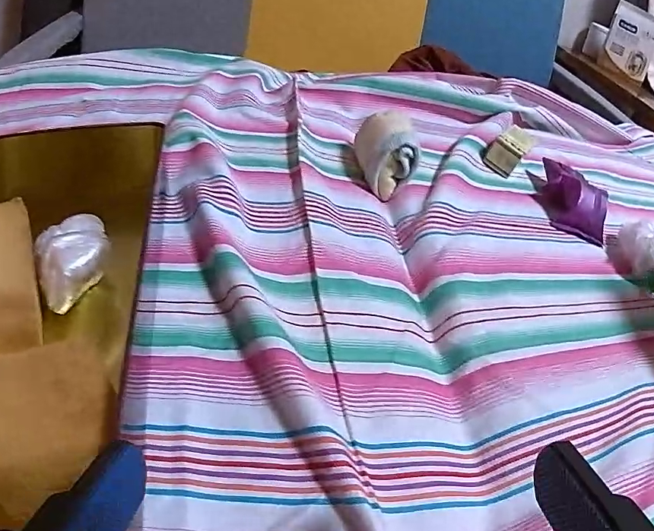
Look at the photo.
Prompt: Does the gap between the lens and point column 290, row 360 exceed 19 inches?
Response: no

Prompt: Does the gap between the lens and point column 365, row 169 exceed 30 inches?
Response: no

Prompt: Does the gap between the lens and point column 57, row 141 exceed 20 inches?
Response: no

